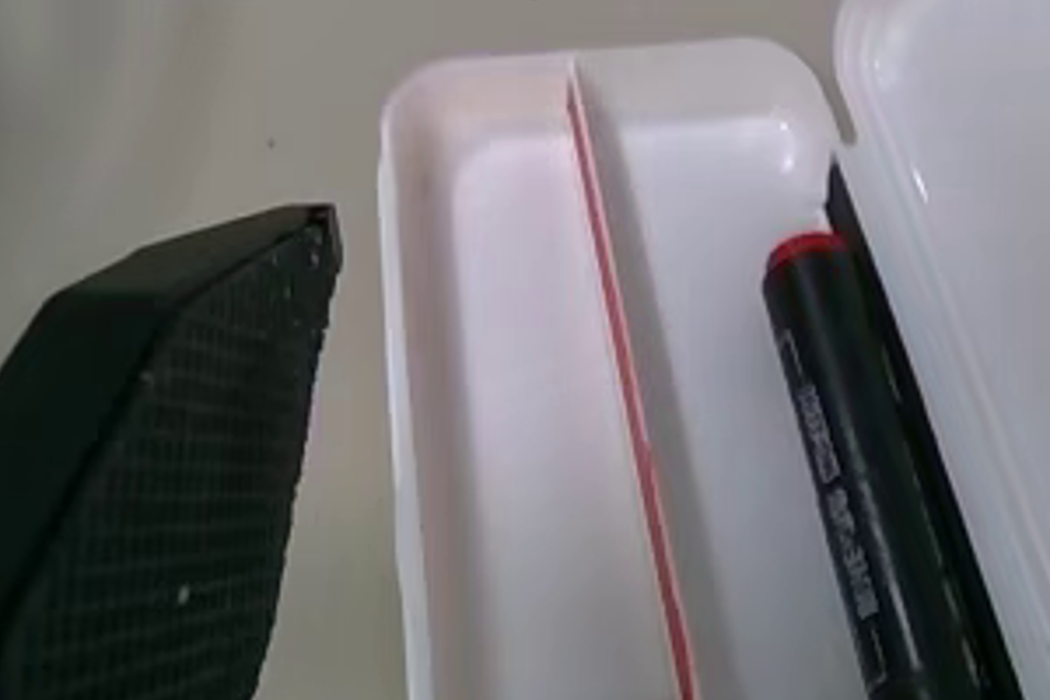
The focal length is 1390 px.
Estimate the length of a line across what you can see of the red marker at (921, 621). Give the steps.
Actual span ≈ 1.6 cm
Opposite edges: (855, 640), (959, 611)
Span in pixels = √((959 - 855)² + (640 - 611)²) = 108 px
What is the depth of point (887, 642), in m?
0.198
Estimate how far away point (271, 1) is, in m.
0.301
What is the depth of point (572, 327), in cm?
25.5
